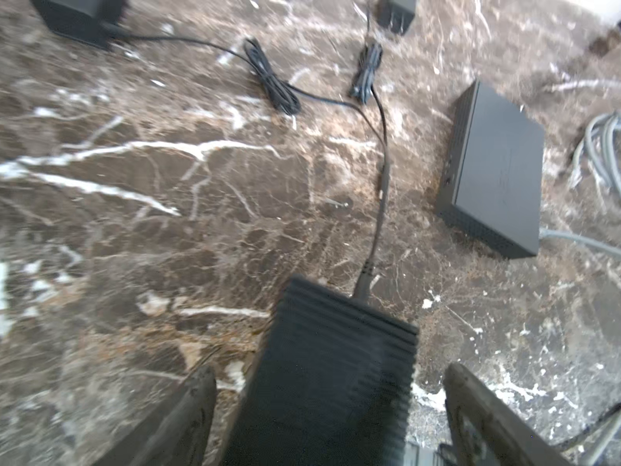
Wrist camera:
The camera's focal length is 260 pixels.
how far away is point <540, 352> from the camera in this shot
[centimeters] Around 23.4 centimeters.
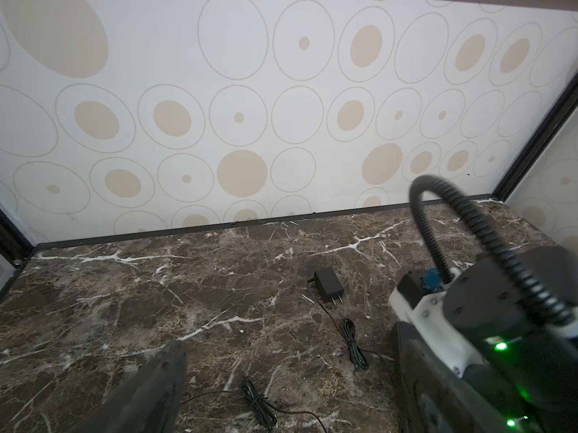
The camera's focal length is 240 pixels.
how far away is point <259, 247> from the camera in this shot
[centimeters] Around 50.0 centimeters.
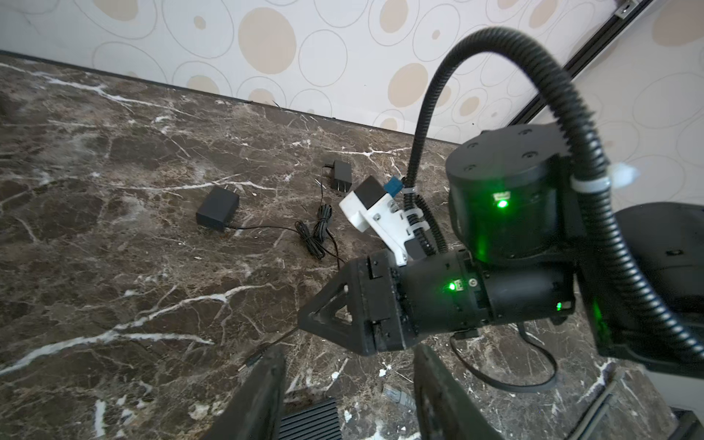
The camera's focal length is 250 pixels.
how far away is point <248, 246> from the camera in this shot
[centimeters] Around 33.8 centimeters.
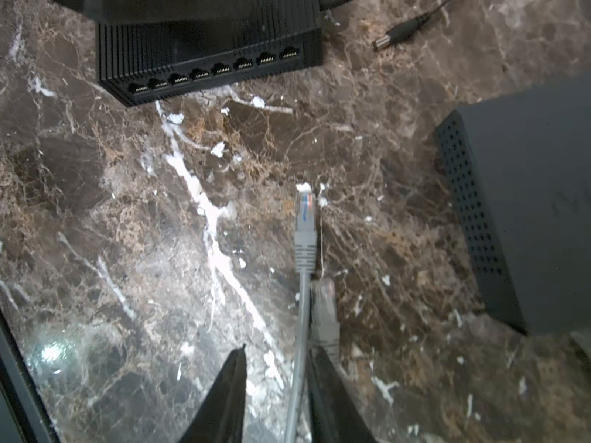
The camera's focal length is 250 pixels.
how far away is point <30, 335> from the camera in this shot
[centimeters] Around 15.9 centimeters.
